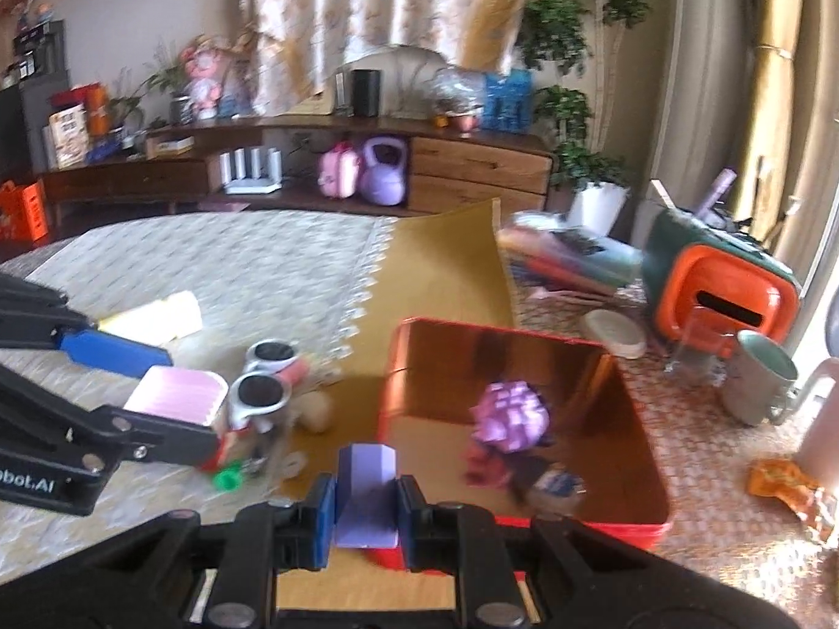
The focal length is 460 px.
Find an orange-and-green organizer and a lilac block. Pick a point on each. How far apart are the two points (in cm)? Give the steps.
Orange-and-green organizer: at (726, 291), depth ≈ 37.6 cm
Lilac block: at (367, 499), depth ≈ 13.6 cm
Difference in the image plane ≈ 41.1 cm
Depth difference = 37.6 - 13.6 = 24.0 cm
Distance = sqrt(difference in the image plane^2 + depth difference^2) = sqrt(41.1^2 + 24.0^2) = 47.6 cm
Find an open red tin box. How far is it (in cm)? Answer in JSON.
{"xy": [647, 527], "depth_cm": 20.9}
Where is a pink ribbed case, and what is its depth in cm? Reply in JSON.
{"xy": [179, 395], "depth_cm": 19.0}
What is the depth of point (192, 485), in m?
0.296
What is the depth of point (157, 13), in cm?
149.1
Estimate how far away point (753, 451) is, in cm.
33.1
